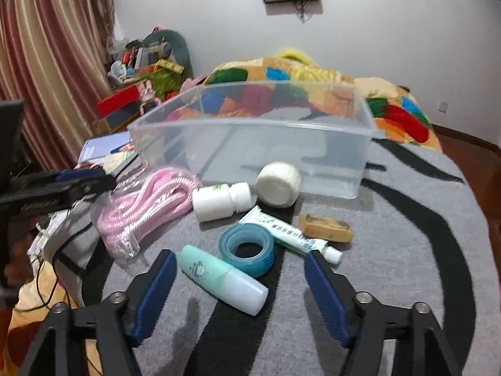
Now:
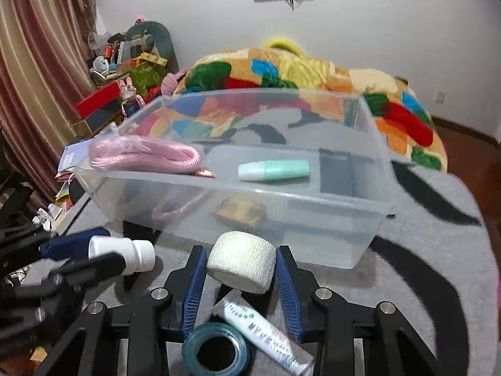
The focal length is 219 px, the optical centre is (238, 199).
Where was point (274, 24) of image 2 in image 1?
[285, 37]
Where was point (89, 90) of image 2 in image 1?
[106, 93]
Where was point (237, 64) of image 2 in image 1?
[252, 71]
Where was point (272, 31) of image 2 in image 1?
[284, 43]
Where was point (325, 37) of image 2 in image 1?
[334, 49]
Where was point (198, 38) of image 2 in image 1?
[213, 48]
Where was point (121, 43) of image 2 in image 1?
[139, 49]
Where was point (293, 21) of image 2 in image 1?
[303, 34]
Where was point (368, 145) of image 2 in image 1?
[359, 114]
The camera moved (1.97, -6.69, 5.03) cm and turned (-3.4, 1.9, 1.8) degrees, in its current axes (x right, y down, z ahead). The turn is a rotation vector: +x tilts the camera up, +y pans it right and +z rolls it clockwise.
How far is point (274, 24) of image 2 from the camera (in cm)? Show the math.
Same point in image 1: (285, 37)
Lens distortion: too large to triangulate
Estimated depth ≈ 117.6 cm
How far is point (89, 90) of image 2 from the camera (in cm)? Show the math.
Same point in image 1: (106, 93)
Lens distortion: too large to triangulate
Estimated depth ≈ 137.5 cm
